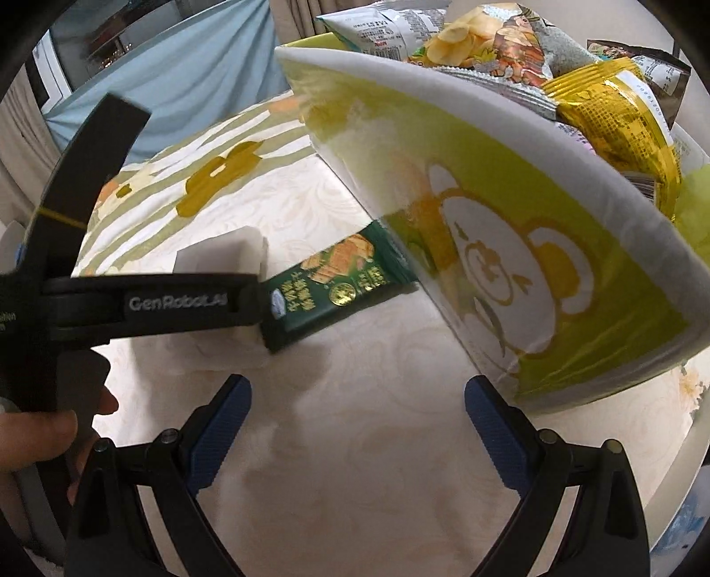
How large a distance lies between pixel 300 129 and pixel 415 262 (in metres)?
0.659

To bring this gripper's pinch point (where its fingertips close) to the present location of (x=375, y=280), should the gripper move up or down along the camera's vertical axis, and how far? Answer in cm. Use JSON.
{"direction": "up", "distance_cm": 5.0}

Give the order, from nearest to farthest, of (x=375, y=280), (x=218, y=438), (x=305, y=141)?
(x=218, y=438) < (x=375, y=280) < (x=305, y=141)

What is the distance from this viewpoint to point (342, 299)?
0.159 m

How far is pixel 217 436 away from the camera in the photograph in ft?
0.254

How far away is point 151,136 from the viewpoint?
84.6cm

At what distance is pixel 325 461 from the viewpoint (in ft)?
0.399

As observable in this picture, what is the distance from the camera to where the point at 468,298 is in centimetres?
10.3

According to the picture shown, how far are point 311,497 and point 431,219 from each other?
5.60 inches

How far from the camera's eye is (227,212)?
0.229 metres

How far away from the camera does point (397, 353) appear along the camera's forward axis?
0.143 m

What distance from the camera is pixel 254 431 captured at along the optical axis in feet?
0.434

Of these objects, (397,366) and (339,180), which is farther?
(339,180)

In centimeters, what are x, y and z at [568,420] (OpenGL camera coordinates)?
(12.5, -6.8, -11.1)

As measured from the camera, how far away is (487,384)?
99mm

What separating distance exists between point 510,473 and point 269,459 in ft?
0.383

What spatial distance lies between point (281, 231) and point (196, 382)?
0.127 metres

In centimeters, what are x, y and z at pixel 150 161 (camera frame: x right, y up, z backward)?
(-78.9, 55.0, -72.9)

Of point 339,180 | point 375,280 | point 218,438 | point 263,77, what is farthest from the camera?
point 263,77

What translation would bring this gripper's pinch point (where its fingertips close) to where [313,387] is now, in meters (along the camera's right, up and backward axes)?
(-0.023, -0.008, -0.011)

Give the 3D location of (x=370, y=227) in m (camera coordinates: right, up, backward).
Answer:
(0.011, 0.051, -0.177)

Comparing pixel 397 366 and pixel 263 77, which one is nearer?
pixel 397 366

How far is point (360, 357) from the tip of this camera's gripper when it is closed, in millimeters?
18

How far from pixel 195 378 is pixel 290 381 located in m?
0.068

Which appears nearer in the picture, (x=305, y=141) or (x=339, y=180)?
(x=339, y=180)

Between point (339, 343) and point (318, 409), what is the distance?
3.8 cm

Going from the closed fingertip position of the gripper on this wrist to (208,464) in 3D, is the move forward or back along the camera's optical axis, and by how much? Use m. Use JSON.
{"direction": "back", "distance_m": 0.062}
